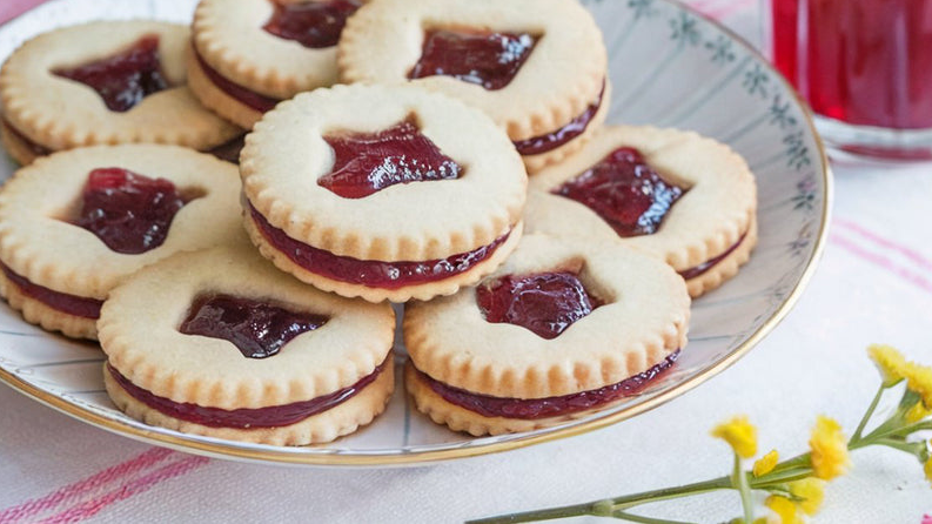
the stack of cookies observed depth - 491 millimeters
straight-line distance the stack of cookies at (357, 207) to the round shortbread cookie at (235, 375) - 46 millimeters
the round shortbread cookie at (235, 375) length estimate - 62 millimeters
